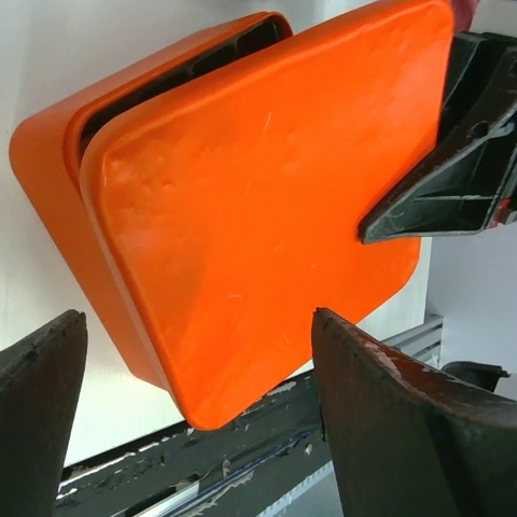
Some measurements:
In a straight line, how far is the orange box located at 207,171 from the fingertips, in mm? Return JSON.
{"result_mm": 57}

